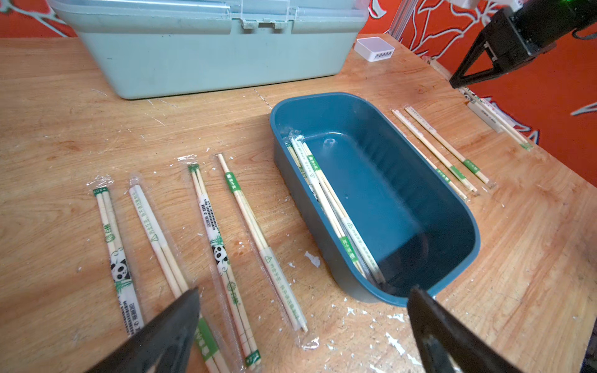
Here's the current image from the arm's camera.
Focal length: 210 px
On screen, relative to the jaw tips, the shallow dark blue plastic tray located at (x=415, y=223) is higher.
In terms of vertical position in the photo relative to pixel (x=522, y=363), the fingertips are further up.
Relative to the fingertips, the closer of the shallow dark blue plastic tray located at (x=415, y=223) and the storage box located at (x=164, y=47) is the shallow dark blue plastic tray.
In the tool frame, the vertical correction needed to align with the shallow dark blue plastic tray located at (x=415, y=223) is 8.2 cm down.
